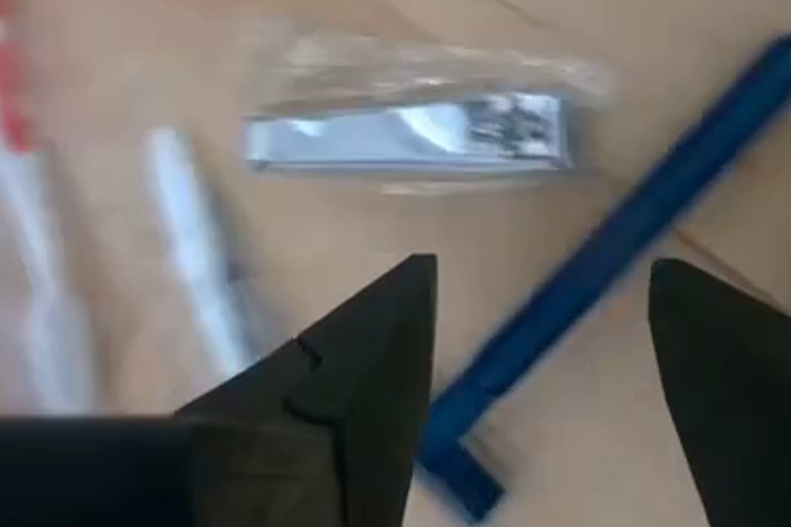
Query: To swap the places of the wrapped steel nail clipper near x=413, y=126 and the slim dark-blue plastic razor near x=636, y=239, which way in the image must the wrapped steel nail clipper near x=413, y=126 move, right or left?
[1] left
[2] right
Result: [2]
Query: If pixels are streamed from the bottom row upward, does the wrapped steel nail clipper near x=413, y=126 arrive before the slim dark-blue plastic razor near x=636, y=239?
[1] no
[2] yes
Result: [1]
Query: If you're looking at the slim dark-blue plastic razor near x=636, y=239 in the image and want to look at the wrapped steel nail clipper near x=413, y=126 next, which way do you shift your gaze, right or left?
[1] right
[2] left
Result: [2]
